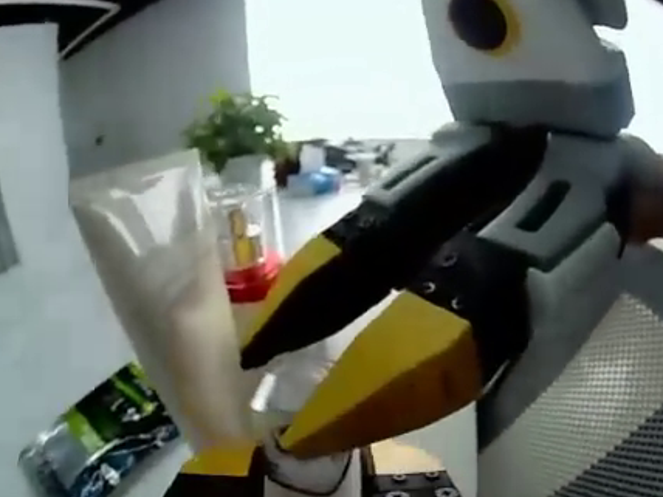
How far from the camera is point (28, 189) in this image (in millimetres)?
1647

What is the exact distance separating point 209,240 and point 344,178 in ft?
3.232

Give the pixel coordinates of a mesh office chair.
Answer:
[632, 434]

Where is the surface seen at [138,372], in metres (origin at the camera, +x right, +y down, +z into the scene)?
(-0.180, 0.111, 0.253)

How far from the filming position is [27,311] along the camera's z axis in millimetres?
379

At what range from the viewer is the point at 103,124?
2.279 metres

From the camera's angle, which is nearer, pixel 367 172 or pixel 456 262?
pixel 456 262

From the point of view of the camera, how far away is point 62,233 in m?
2.042

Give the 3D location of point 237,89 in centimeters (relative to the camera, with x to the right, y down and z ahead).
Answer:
(-65.8, -122.4, 219.8)

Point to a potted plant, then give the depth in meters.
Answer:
[236,129], 0.923 meters

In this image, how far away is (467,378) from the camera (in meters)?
0.060

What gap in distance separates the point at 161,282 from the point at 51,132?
9.421 ft

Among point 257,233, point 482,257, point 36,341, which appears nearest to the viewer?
point 482,257

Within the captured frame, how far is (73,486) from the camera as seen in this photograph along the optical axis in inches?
5.04

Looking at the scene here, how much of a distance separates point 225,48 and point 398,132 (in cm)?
142.5

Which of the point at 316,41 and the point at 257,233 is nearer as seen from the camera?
the point at 257,233

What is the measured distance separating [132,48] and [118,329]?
9.503 feet

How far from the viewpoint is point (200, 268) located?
10.7 centimetres

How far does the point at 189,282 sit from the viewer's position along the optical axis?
9.9 cm
